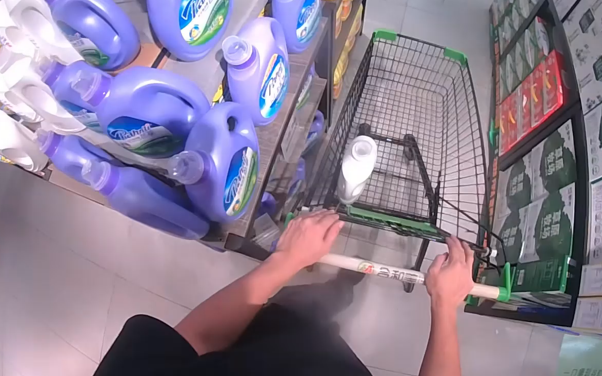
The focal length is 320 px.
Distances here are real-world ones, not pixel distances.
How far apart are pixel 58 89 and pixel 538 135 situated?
1660 mm

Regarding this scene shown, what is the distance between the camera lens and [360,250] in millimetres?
1536

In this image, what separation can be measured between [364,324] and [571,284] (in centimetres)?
97.2

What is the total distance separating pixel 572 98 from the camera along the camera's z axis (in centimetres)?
82.8

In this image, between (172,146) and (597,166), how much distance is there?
1183mm

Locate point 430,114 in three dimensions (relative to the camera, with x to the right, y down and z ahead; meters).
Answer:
(0.522, -0.313, 1.196)

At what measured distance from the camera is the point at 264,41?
603mm

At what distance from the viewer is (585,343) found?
3.904 feet

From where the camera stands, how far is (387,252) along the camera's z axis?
1.478 metres

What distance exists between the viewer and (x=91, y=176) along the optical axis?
50.6 cm

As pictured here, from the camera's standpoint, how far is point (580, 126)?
76.7 cm

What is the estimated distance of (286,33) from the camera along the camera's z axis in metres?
0.740

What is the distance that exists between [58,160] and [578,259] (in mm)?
1441

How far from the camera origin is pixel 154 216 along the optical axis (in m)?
0.549

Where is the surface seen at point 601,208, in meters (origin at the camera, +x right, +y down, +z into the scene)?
(0.887, 0.031, 0.613)

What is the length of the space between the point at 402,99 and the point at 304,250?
907 millimetres

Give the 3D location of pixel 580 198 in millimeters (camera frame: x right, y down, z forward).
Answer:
(907, 7, 730)

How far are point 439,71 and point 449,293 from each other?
3.029 feet
